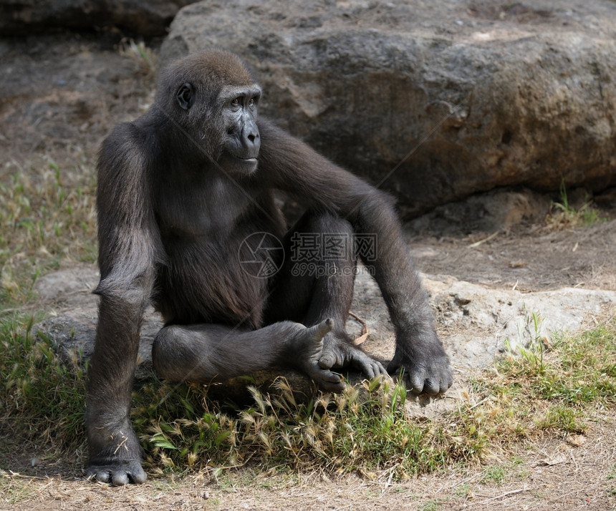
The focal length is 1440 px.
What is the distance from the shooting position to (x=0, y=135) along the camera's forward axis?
19.4 metres

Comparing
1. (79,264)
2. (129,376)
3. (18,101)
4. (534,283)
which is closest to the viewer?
(129,376)

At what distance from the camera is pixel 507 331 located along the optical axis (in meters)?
9.46

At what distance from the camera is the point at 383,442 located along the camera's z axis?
8.05 meters

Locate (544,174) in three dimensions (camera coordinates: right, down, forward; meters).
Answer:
(2.41, -0.83, 14.73)

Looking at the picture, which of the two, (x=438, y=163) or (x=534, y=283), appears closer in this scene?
(x=534, y=283)

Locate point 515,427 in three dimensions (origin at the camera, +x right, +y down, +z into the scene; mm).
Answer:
(1173, 974, 8172)

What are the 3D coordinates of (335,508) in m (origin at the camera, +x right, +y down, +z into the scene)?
(0.14, 1.31, 7.45)

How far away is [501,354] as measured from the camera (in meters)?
9.06

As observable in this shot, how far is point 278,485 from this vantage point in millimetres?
7914

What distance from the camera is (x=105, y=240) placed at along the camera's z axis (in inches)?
337

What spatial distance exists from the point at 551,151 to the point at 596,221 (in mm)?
836

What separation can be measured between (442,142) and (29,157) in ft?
21.5

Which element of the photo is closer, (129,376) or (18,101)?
(129,376)

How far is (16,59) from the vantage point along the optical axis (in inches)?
828

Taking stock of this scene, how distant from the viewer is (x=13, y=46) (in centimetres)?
2130

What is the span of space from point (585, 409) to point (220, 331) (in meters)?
2.28

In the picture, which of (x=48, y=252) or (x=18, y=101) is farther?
(x=18, y=101)

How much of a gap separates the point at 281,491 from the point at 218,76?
267 cm

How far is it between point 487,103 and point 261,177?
461 cm

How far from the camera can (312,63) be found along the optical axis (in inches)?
568

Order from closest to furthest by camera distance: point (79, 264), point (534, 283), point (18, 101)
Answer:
1. point (534, 283)
2. point (79, 264)
3. point (18, 101)

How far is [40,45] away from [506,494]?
605 inches
